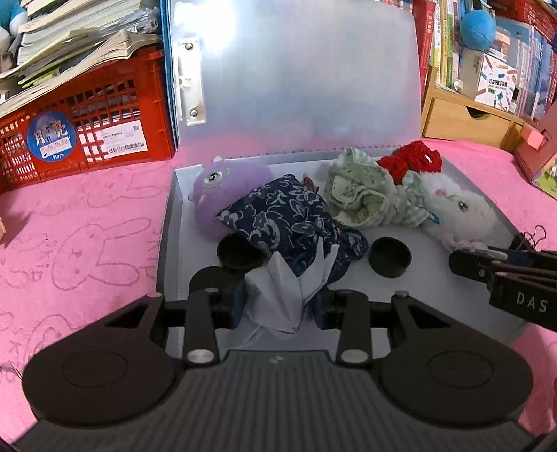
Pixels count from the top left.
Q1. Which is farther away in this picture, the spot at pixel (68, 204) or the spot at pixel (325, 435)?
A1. The spot at pixel (68, 204)

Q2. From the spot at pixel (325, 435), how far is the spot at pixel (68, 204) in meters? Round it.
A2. 0.33 meters

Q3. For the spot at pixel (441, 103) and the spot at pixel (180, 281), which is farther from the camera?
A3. The spot at pixel (441, 103)

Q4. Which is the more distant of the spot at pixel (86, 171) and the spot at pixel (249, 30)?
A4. The spot at pixel (86, 171)

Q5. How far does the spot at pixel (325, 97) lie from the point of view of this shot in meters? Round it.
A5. 0.28 meters

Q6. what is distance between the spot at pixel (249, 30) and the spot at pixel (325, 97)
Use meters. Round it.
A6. 0.12 meters

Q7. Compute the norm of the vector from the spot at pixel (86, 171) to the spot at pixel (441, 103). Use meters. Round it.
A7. 0.54 meters

